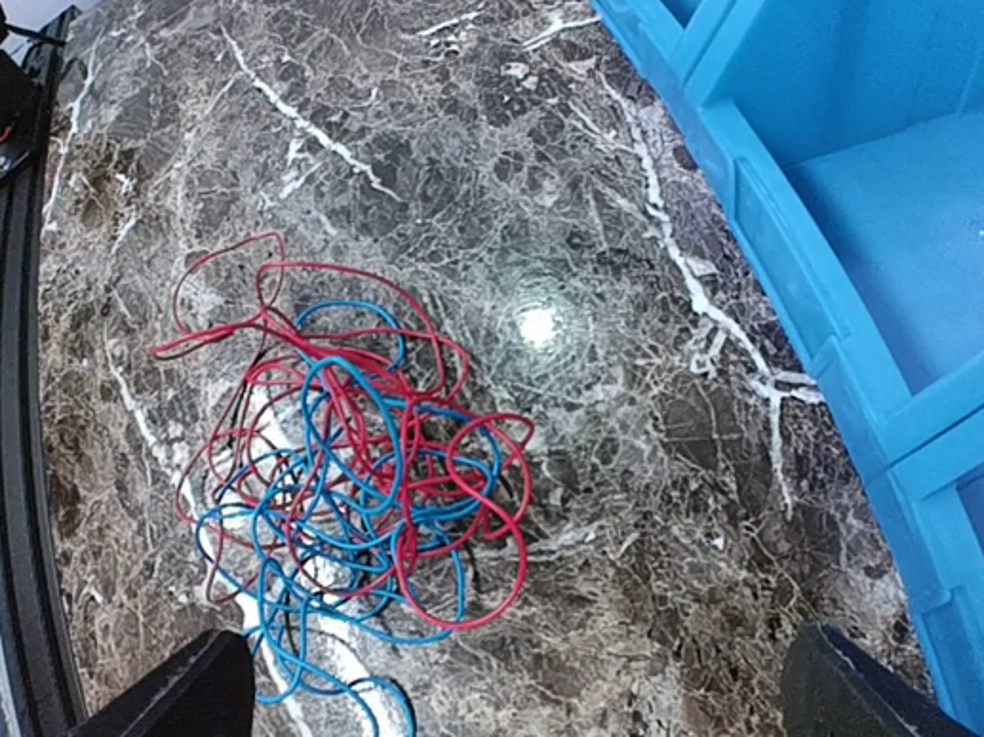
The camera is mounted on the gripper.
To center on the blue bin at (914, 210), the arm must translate right.
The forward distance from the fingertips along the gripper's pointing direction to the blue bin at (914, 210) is 18.2 centimetres.
